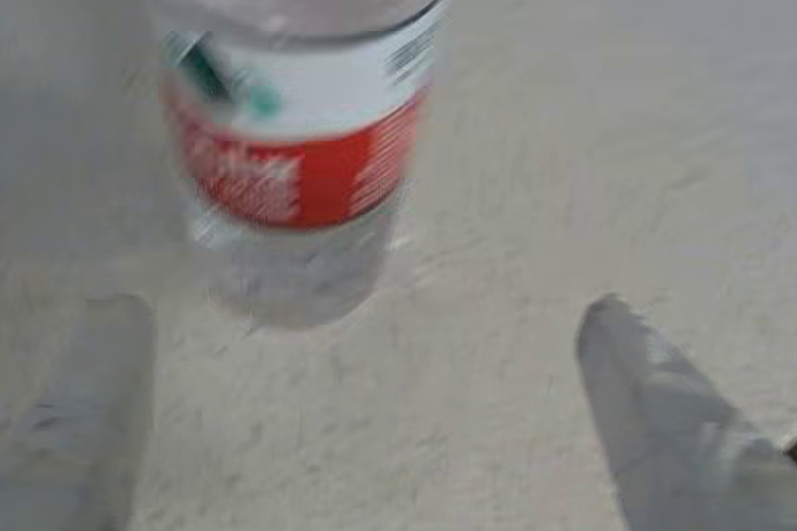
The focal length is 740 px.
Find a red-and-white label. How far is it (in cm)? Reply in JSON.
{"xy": [291, 119], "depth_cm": 14.6}
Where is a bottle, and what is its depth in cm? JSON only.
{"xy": [291, 33], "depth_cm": 12.9}
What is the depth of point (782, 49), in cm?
30.0
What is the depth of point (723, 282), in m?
0.25
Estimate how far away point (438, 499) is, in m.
0.22
